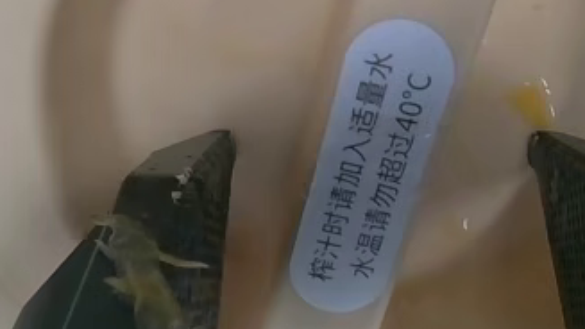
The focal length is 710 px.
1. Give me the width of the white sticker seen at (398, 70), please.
Around 1.3 centimetres across.
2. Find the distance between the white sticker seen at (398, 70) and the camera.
The white sticker seen at (398, 70) sits about 8.4 centimetres away.
